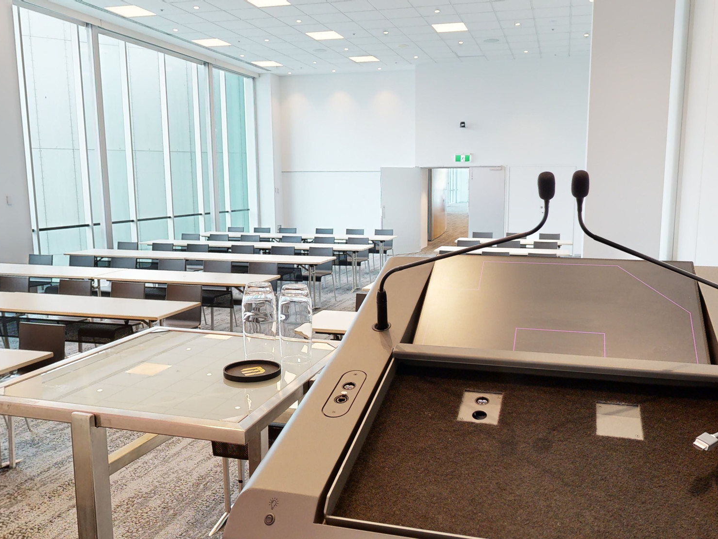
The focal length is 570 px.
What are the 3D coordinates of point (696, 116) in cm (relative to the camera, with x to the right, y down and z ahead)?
(303, -138, 491)

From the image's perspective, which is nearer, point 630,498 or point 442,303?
point 630,498

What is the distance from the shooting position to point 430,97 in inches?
489

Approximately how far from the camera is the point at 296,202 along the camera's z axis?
1427 centimetres

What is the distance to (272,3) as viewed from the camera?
8.34 m

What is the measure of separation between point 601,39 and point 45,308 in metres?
5.25

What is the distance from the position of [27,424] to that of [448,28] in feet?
27.6

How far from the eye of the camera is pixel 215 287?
19.0ft

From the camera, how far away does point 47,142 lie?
859 centimetres

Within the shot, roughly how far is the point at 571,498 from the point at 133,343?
1.99 m

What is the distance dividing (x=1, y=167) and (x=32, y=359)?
18.7ft

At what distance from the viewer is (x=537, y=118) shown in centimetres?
1173

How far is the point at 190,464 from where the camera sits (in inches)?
129

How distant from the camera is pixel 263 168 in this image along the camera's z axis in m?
13.9

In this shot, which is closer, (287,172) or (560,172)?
(560,172)

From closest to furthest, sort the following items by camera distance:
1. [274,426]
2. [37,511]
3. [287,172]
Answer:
[274,426], [37,511], [287,172]

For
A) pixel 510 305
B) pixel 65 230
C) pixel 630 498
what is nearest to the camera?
pixel 630 498

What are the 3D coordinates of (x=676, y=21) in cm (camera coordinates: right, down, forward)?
(344, -269, 593)

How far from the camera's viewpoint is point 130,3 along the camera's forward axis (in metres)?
8.46

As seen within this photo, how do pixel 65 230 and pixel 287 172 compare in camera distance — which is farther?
pixel 287 172

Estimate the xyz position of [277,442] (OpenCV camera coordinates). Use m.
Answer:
(-0.11, 0.23, 0.78)

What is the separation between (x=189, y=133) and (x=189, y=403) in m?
10.9

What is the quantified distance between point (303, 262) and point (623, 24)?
407 cm
